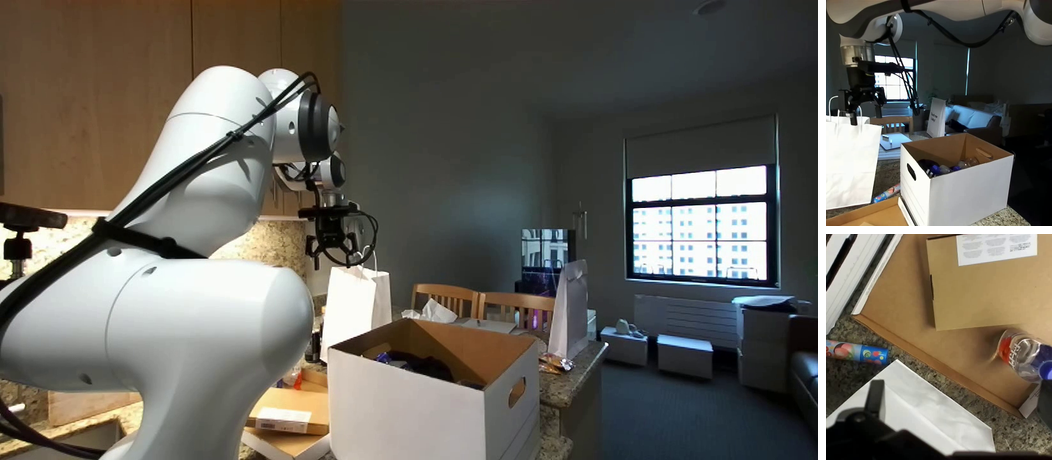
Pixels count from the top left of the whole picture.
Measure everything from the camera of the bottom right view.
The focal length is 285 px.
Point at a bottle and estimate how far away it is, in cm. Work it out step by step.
Pixel: (1029, 358)
Opposite edges: (1023, 379), (1039, 342)
Size in pixels = sqrt((1039 - 1023)^2 + (379 - 342)^2) = 40 px
Real size: about 6.2 cm
Depth = focal length * real size / size in pixels = 285 * 6.2 / 40 = 44.2 cm
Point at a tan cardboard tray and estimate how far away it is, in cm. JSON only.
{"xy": [901, 301], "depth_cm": 54.7}
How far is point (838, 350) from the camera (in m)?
0.550
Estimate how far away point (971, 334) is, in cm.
56.2
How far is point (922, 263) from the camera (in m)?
0.526
